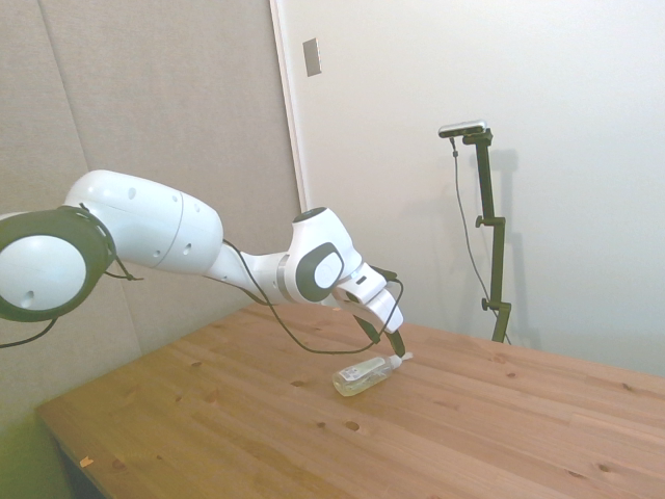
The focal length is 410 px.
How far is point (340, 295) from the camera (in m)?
0.778
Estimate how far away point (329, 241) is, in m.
0.717
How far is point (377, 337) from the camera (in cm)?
90.7
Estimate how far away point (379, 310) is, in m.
0.732
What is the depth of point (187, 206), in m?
0.522
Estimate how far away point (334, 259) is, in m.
0.700
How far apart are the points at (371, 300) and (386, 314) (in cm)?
3.6
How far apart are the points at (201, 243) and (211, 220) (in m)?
0.035
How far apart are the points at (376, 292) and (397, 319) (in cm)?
6.6
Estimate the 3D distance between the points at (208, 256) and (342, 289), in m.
0.288
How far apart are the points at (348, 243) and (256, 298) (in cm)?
20.0
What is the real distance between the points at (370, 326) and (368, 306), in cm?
17.5
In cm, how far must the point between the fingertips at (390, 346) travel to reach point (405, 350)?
4.9
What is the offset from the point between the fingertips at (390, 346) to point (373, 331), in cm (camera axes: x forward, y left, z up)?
2.3, 3.3, 2.9
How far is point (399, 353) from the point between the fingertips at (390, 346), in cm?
5.1
